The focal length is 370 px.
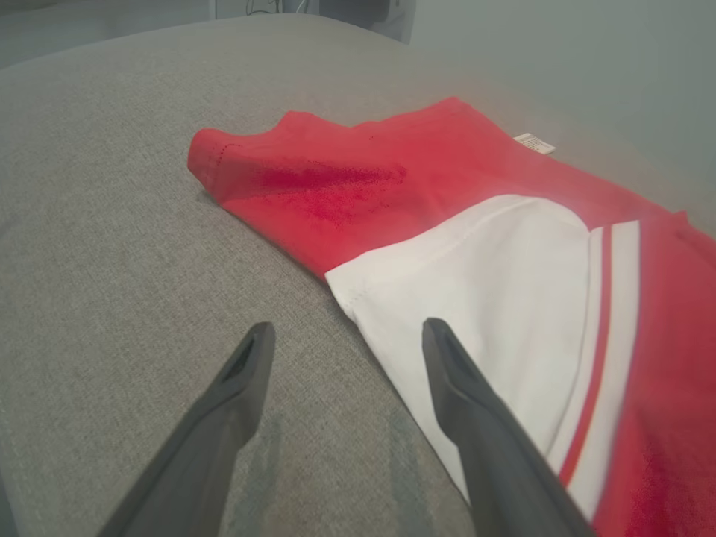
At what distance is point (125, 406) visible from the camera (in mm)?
145

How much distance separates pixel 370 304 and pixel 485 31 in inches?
29.39

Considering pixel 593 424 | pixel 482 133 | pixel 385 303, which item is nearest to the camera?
pixel 593 424

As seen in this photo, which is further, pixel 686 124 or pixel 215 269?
pixel 686 124

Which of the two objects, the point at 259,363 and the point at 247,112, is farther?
the point at 247,112

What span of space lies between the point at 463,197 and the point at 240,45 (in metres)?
0.322

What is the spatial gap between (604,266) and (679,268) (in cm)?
2.7

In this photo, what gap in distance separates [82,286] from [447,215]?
18.9cm

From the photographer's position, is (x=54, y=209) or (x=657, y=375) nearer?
(x=657, y=375)

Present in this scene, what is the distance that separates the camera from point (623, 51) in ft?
1.835

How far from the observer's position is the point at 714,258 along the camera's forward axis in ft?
0.490

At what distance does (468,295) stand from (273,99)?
233 millimetres

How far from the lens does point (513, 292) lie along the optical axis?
14.4 cm

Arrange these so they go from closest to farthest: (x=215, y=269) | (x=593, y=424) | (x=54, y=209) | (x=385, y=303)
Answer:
(x=593, y=424), (x=385, y=303), (x=215, y=269), (x=54, y=209)

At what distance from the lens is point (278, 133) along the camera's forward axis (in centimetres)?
24.5

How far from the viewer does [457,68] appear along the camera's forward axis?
37.7 cm

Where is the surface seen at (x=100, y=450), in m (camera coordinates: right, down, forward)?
(-0.104, 0.073, 0.136)

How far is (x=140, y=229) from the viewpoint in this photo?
203mm

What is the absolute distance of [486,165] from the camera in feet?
0.760

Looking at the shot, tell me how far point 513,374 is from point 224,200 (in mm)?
168

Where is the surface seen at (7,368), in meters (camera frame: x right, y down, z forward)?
(-0.170, 0.048, 0.163)

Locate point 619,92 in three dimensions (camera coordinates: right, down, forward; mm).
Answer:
(398, -269, 586)

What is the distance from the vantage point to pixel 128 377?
152 millimetres
